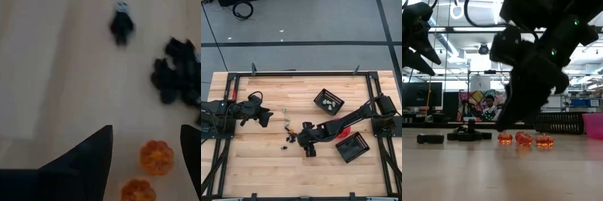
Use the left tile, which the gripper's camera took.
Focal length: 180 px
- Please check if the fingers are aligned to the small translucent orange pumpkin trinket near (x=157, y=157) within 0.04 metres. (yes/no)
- yes
